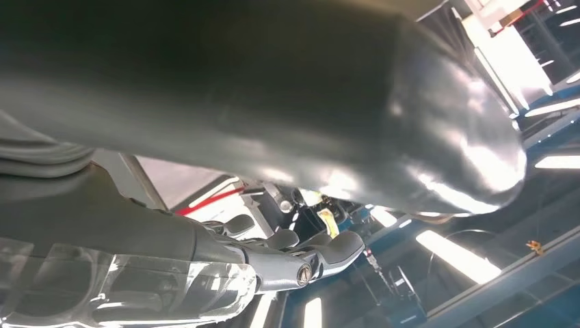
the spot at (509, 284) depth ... 2.08 m
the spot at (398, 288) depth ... 2.10 m
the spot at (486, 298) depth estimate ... 2.12 m
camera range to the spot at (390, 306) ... 2.07 m
